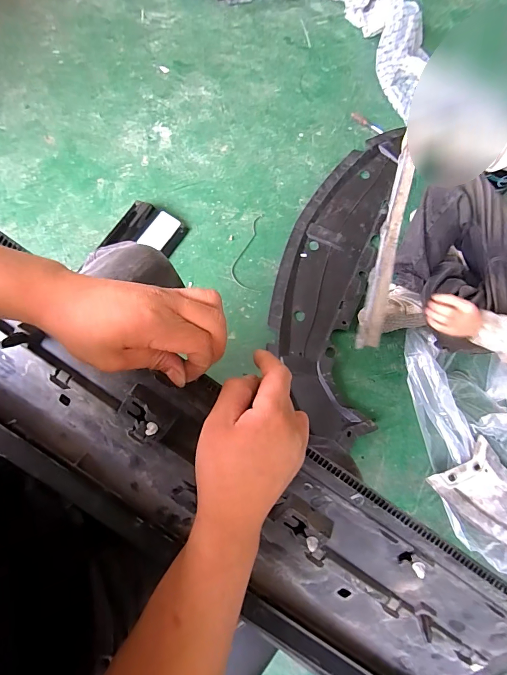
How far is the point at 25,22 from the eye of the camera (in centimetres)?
153.1

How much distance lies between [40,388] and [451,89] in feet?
6.424

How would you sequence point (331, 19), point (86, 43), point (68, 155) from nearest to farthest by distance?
point (68, 155)
point (86, 43)
point (331, 19)

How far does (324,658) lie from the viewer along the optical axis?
14.83 inches

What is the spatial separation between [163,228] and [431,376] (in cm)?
95.9

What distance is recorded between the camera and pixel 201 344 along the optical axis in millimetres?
295

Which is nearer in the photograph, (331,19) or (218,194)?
(218,194)

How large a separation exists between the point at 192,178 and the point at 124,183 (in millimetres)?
245

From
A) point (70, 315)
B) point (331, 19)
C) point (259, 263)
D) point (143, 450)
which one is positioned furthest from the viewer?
point (331, 19)

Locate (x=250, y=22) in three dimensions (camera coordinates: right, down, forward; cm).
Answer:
(-1.6, -144.4, 163.1)

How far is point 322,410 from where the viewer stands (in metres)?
1.040

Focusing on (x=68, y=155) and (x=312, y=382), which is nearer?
(x=312, y=382)

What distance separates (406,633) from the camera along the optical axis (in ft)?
1.287

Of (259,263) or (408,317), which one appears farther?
(259,263)

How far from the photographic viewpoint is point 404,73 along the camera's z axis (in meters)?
1.521

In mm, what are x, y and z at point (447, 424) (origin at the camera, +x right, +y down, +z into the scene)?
(539, 241, 987)

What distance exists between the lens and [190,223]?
1.233 m

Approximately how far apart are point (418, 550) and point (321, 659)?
15.8 cm

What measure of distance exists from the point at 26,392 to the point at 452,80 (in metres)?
2.017

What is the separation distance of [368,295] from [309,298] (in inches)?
12.32

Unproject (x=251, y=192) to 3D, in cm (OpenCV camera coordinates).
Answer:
(-0.7, -52.6, 128.6)

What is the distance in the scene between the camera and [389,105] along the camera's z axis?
146.4 cm

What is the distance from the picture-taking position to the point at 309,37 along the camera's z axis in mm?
1603
